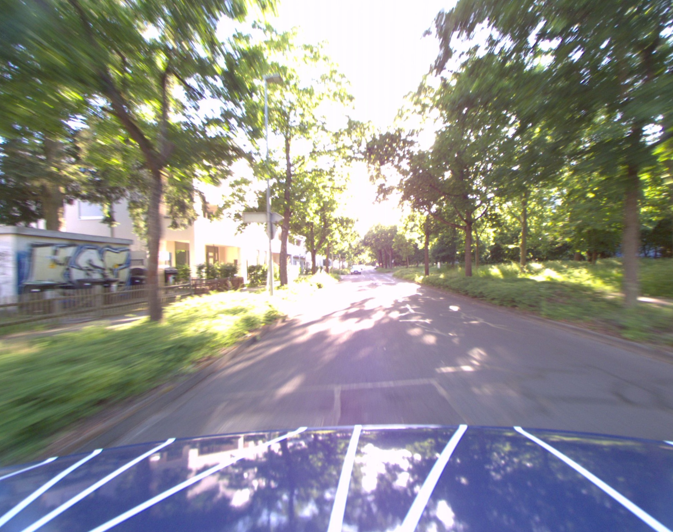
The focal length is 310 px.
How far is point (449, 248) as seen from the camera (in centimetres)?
3923

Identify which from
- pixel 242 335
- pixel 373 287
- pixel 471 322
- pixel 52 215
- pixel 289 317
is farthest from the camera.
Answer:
pixel 373 287

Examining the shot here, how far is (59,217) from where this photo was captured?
1572cm

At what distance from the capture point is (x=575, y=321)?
7.15 metres

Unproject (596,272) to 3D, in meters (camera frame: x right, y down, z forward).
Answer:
(14.67, 0.37, 16.40)

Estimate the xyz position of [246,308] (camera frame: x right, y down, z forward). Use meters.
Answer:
(-2.48, 1.20, 9.04)

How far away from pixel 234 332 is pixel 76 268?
9.52 meters

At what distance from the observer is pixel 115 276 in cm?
1427

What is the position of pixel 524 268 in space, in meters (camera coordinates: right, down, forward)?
(14.07, 0.20, 22.15)

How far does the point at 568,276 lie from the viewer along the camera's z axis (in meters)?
15.4

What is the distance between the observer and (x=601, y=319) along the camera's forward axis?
6.96 metres

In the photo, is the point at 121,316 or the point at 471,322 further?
the point at 121,316

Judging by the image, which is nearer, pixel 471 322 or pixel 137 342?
pixel 137 342

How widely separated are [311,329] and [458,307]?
6.12m

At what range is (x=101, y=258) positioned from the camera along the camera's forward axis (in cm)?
1364

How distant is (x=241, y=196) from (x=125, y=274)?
7.39 meters

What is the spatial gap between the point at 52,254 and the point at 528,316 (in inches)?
616

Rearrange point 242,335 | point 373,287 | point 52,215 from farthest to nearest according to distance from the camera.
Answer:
point 373,287
point 52,215
point 242,335

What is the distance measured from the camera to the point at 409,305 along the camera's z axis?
39.9 ft

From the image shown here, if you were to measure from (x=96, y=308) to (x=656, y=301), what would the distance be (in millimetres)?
17448

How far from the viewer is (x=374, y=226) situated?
211 feet

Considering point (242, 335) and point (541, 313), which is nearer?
point (242, 335)

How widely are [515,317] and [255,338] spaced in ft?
24.2
